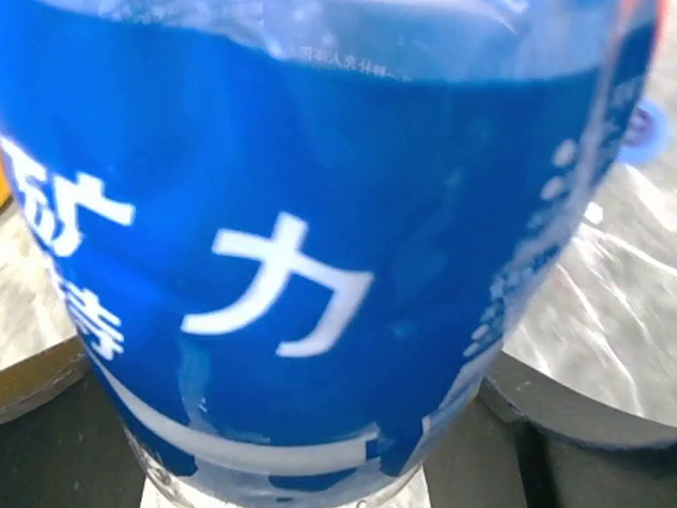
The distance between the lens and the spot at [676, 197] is 257 millimeters.
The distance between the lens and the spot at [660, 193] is 259 millimeters.
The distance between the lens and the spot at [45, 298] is 306 millimeters.
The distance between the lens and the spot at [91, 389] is 93 millimeters.
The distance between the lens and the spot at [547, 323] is 258 millimeters.
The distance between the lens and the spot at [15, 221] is 321 millimeters.
